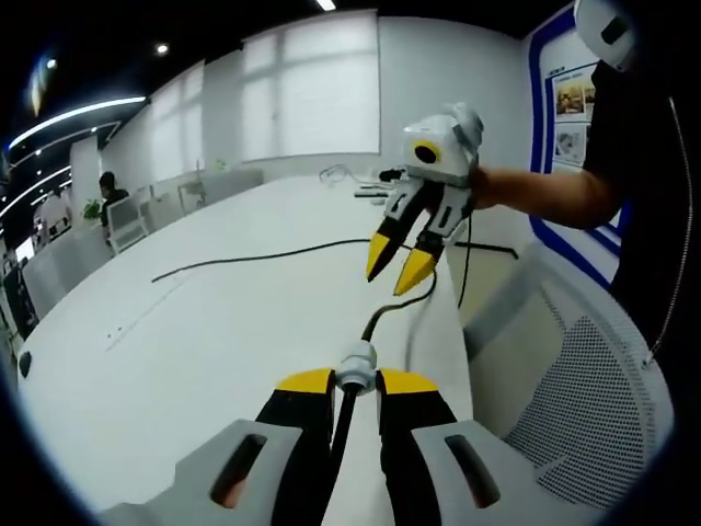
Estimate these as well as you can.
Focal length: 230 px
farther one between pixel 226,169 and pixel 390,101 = Pixel 226,169
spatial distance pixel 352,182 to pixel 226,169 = 7.0 ft
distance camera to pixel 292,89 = 6.4 ft
